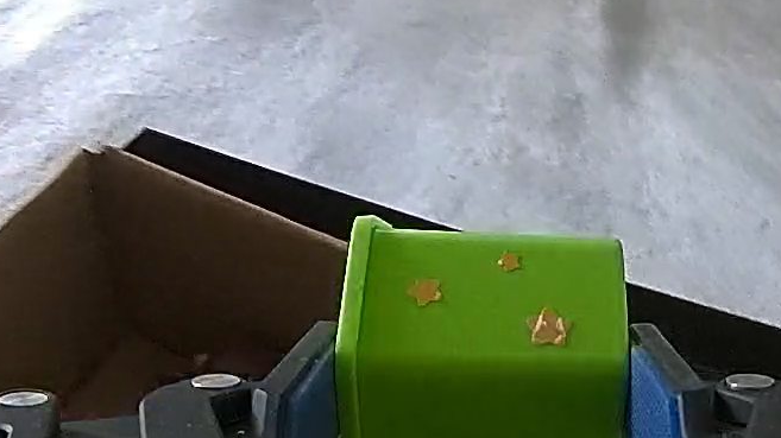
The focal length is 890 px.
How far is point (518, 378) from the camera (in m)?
0.12
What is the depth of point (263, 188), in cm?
35.3
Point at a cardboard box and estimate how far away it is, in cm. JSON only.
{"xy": [127, 249], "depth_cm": 27.1}
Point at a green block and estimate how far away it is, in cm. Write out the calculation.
Location: (480, 366)
Endpoints: (333, 354), (628, 354)
Size in pixels = 628 - 333 = 295 px
Actual size: about 4.0 cm
Depth = focal length * actual size / size in pixels = 890 * 4.0 / 295 = 12.1 cm
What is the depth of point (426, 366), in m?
0.12
